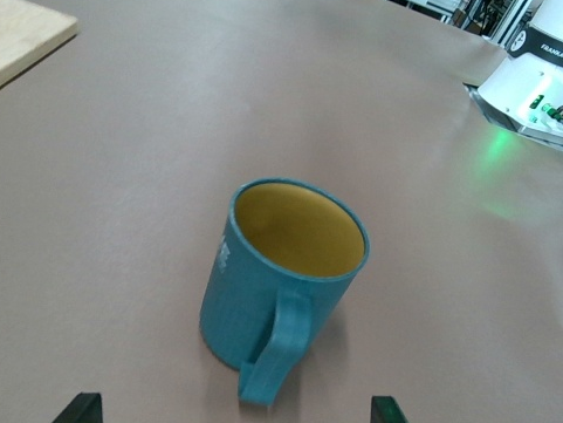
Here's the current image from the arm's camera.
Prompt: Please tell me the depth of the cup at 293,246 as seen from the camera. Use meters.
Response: 0.29 meters

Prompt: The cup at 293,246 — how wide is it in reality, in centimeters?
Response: 7 centimeters

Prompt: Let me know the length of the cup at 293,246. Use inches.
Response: 5 inches

